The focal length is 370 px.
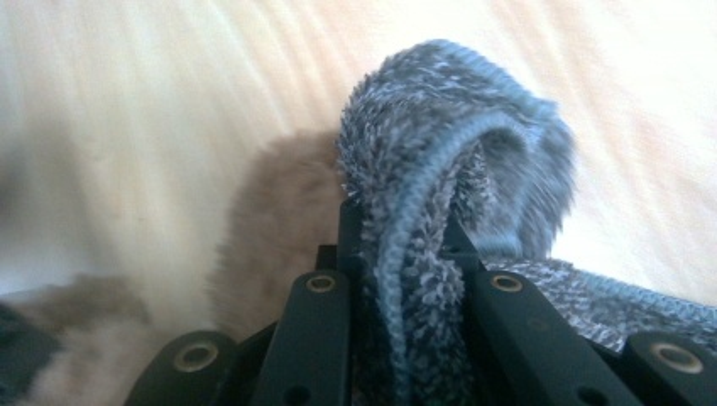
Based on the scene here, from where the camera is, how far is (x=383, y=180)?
0.086 m

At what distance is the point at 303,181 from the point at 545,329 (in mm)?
132

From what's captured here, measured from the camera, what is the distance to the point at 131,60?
209 mm

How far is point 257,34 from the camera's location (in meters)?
0.198

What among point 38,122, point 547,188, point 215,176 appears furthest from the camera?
point 38,122

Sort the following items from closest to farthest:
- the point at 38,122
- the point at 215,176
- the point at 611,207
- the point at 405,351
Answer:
1. the point at 405,351
2. the point at 611,207
3. the point at 215,176
4. the point at 38,122

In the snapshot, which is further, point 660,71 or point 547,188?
point 660,71

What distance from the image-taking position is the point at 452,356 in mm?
72

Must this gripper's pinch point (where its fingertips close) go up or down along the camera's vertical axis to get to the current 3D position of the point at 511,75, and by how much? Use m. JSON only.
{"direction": "up", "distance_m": 0.066}

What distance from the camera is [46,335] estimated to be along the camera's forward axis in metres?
0.175

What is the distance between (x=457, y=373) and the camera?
7.1cm

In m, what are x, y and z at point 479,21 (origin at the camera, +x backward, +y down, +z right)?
(-0.179, -0.089, 0.059)

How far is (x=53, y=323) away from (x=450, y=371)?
202 millimetres

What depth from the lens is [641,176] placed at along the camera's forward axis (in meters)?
0.152

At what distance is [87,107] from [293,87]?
12.2cm

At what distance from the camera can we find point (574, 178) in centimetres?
15.5

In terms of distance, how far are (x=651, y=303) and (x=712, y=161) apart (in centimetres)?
7.3

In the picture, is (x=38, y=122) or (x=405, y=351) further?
(x=38, y=122)

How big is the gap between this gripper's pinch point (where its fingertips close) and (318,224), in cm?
6.3

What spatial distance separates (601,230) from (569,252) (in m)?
0.016

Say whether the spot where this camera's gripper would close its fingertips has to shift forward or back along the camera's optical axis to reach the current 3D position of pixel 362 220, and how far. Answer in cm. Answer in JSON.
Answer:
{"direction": "back", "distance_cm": 2.2}

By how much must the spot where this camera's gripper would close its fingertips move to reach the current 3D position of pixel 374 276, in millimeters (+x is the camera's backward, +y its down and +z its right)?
(35, 9, -5)

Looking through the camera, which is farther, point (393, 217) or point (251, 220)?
point (251, 220)

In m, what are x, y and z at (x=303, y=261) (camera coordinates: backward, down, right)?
(-0.167, 0.027, -0.025)

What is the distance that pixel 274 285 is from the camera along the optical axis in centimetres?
16.6

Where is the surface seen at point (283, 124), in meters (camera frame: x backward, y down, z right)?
(-0.184, -0.039, -0.037)
